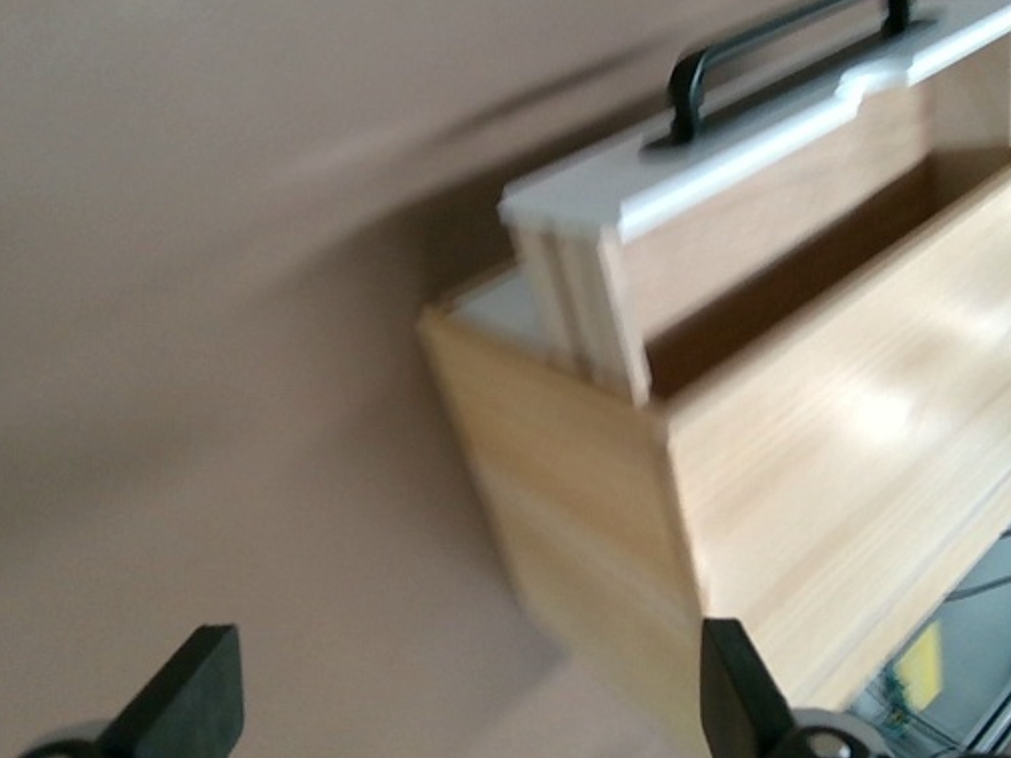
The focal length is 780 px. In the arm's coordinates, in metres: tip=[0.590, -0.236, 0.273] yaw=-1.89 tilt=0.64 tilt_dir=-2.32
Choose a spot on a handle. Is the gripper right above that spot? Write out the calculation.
Handle: pixel (689, 73)
Spot straight below the gripper: (181, 317)
Gap right in the image ≈ 0.189 m
Gap up in the image ≈ 0.109 m
Image right, in the arm's axes = (cos(yaw), sin(yaw)) = (cos(-1.89), sin(-1.89)) = (-0.314, -0.949)
Image up, in the arm's axes = (-sin(yaw), cos(yaw)) = (0.949, -0.314)
Move = gap right * image right + gap up * image up = 0.189 * (-0.314, -0.949) + 0.109 * (0.949, -0.314) = (0.044, -0.214) m
Goal = tip + move = (0.590, -0.236) + (0.044, -0.214) = (0.634, -0.450) m
Distance to move = sqrt(0.044^2 + (-0.214)^2) = 0.218 m
Lined up (within 0.02 m)? 0.218 >= 0.02, so no
